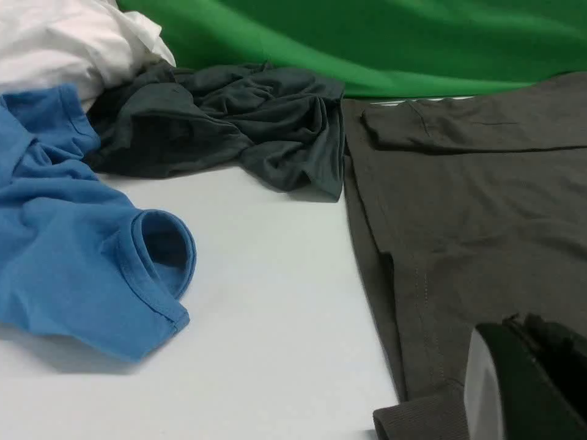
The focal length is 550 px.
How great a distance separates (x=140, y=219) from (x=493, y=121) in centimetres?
39.6

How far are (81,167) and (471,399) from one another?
17.10 inches

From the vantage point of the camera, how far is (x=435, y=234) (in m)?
0.412

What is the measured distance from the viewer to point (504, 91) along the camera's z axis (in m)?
0.668

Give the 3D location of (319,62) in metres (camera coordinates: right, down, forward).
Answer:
(0.031, -0.185, 0.650)

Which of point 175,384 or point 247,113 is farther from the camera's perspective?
point 247,113

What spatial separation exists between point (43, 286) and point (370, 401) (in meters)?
0.206

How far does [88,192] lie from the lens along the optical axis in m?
0.438

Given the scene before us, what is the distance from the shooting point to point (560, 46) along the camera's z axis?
0.649 meters

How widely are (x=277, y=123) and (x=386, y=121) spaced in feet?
0.414

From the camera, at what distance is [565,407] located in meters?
0.086

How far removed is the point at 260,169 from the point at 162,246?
0.506 ft

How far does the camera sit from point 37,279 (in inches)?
13.49

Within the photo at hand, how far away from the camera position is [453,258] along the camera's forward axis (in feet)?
1.257

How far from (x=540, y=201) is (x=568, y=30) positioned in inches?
11.97

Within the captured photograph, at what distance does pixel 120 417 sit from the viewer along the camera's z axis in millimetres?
296

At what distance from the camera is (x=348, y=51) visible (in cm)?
64.9

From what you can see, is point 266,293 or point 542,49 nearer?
point 266,293

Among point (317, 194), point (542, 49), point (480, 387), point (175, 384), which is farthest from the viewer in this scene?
point (542, 49)

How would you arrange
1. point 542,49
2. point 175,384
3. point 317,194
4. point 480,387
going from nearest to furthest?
1. point 480,387
2. point 175,384
3. point 317,194
4. point 542,49

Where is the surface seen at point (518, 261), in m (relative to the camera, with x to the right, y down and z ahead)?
(0.155, 0.029, 0.378)

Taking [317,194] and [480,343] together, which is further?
[317,194]

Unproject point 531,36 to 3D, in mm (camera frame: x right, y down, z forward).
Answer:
(278, -215, 643)
